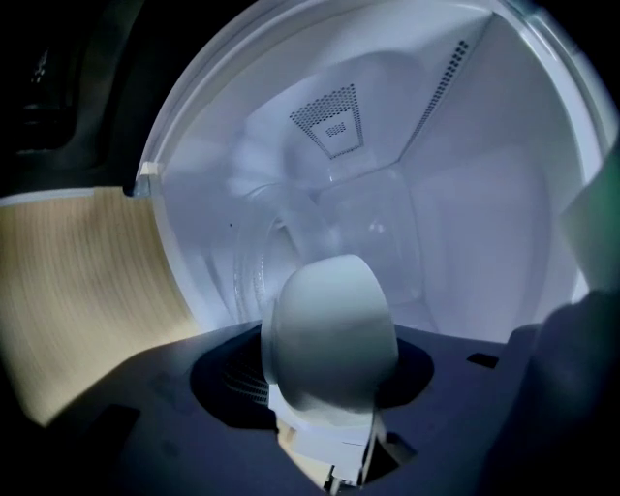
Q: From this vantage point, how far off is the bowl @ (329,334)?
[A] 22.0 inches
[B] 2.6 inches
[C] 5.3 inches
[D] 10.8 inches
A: B
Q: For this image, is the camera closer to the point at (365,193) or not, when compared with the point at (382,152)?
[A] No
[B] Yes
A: A
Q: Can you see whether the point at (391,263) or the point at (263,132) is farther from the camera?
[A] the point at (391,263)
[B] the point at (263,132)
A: A
